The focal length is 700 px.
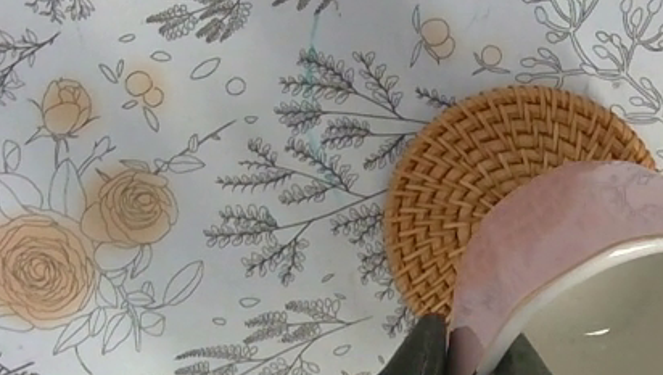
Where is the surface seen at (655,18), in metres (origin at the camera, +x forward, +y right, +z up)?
(0.224, 0.109, 0.058)

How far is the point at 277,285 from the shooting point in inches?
9.99

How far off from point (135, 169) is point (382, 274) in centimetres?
9.1

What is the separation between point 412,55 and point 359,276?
3.09 inches

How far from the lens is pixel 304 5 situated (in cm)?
24.2

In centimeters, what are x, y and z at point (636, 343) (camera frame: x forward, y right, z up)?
(16.2, 7.6, -3.9)

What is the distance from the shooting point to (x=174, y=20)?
0.25m

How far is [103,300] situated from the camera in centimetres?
26.4

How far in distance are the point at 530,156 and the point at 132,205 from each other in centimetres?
13.8

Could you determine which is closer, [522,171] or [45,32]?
[522,171]

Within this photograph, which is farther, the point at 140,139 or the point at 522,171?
the point at 140,139

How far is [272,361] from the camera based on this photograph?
0.26 meters

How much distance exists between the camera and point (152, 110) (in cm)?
25.3

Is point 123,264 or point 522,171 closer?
point 522,171

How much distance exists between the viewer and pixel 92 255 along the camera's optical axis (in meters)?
0.26

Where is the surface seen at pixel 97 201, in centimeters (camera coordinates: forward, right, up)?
(26.0, -7.8, -0.6)

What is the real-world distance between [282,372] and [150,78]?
111 millimetres

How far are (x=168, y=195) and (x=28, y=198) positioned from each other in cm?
4.8

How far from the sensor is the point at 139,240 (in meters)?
0.26

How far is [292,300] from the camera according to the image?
0.25 meters
